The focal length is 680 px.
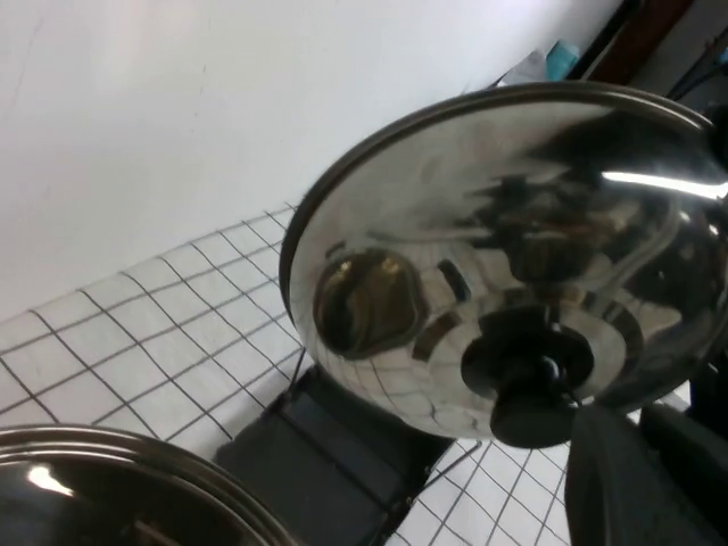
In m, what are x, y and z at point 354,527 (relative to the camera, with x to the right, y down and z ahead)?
(-0.004, 0.179, 0.504)

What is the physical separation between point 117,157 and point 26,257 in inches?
3.68

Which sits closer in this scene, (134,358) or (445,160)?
(445,160)

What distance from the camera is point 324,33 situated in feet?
1.835

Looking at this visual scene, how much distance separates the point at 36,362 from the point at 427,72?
54.3 centimetres

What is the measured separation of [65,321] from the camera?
52.9 centimetres

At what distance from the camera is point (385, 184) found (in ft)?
0.832

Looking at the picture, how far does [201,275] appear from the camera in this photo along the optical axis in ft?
2.138

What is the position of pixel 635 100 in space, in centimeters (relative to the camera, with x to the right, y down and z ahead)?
(9.2, -6.1, 23.2)

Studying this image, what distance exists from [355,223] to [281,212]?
549 millimetres

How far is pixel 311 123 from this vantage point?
667 millimetres

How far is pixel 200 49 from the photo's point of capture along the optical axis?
449mm

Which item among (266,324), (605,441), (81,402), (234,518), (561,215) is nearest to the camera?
(605,441)

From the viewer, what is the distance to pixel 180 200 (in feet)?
1.914

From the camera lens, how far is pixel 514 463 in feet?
2.174

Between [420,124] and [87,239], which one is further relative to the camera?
[87,239]

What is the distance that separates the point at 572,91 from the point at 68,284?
1.425ft

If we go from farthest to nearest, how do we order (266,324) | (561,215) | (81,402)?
(266,324)
(81,402)
(561,215)

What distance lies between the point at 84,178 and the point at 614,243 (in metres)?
0.350

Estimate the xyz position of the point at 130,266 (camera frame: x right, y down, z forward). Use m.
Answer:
(-0.200, -0.014, 0.603)

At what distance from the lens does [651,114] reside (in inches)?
9.15

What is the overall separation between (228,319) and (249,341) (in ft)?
0.098

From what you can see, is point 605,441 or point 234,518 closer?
point 605,441
